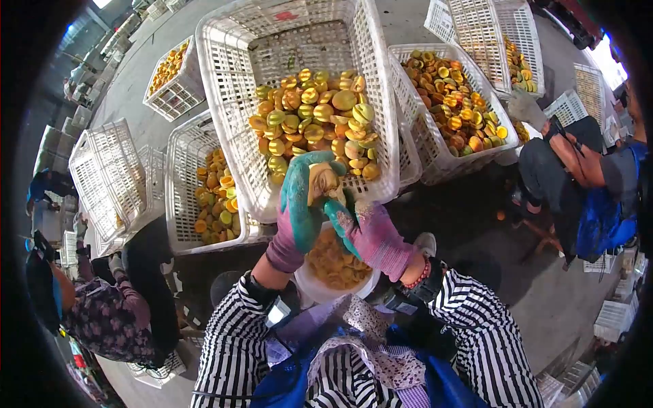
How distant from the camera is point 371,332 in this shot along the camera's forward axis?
0.38 m

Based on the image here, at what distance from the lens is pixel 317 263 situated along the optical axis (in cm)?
69.1

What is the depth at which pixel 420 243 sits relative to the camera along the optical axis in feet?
2.37

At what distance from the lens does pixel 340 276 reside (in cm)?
67.7

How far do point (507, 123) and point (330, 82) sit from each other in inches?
25.96

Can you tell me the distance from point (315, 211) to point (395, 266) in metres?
0.12

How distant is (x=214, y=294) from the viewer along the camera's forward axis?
34.9 cm

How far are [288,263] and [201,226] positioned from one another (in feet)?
2.30

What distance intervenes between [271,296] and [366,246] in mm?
165

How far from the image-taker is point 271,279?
0.901 ft

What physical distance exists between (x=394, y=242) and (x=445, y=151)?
1.408 ft

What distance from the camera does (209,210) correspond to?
30.06 inches

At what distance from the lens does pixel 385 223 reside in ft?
0.86

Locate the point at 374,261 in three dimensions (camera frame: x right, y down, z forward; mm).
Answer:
(48, 68, 250)

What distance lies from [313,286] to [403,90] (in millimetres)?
756

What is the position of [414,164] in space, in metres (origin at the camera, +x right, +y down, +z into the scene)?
(0.217, -0.116, 0.542)

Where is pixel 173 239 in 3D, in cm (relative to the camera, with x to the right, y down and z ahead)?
(-59.4, 12.3, 58.5)

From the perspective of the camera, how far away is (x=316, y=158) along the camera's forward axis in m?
0.25
